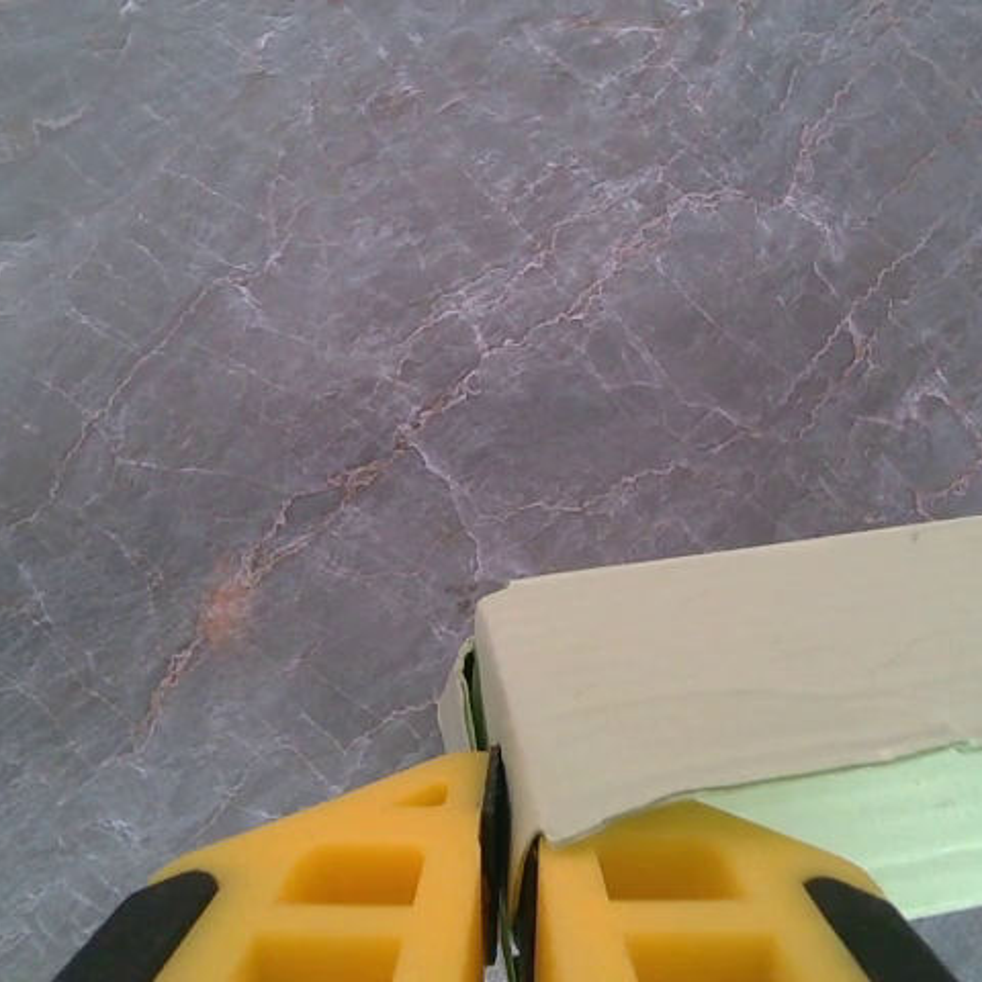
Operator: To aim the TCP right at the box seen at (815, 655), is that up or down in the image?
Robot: up
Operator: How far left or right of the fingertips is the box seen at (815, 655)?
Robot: right by 0.032 m
